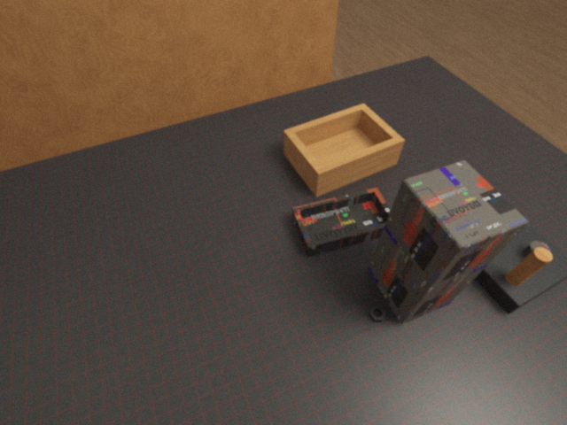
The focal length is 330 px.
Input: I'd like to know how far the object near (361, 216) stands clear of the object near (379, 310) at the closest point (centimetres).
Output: 5.3
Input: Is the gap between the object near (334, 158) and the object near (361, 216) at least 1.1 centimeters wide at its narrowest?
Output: Yep
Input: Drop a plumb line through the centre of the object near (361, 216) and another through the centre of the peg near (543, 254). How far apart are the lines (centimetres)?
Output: 12.6
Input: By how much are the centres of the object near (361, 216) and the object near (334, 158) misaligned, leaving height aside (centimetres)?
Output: 8.2
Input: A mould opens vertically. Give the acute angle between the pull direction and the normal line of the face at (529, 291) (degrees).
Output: 0
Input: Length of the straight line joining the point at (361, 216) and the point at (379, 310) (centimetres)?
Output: 8.2
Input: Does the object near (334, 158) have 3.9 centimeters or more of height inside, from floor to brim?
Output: Nope
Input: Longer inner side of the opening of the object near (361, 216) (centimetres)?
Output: 6.8
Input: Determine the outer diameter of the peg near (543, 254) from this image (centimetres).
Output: 1.0
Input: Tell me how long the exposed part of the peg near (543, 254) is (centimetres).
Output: 3.5
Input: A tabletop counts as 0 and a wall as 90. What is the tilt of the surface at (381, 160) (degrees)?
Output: 90
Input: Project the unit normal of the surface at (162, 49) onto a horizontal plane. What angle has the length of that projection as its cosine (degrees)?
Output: 0
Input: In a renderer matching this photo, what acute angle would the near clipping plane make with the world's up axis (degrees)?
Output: 53
